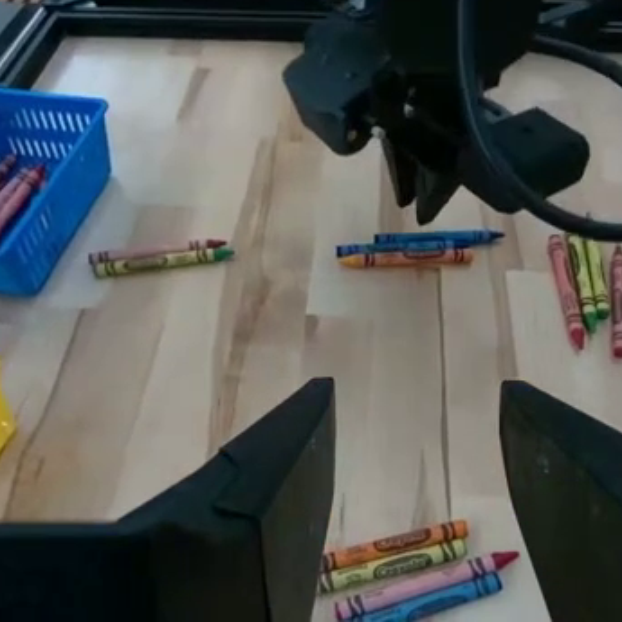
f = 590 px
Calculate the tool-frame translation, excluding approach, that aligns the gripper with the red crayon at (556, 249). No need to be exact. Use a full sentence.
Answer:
The alignment correction needed for the red crayon at (556, 249) in the gripper frame is 0.12 m to the right and 0.05 m down.
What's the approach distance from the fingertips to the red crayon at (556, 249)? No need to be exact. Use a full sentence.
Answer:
The along-axis distance from the fingertips to the red crayon at (556, 249) works out to 0.30 m.
